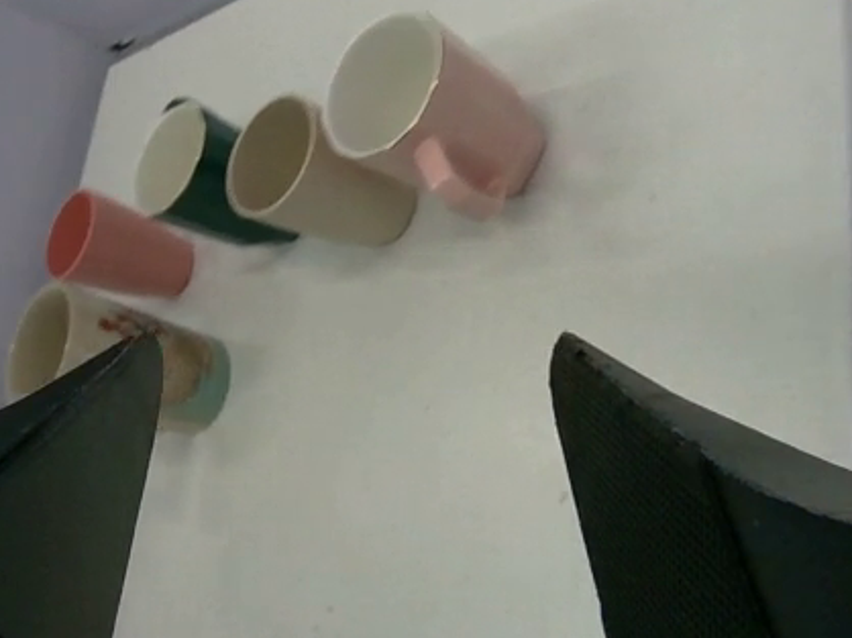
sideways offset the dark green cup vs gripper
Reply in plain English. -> From here, 11.2 cm to the left.
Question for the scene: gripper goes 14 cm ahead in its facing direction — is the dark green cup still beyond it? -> Yes.
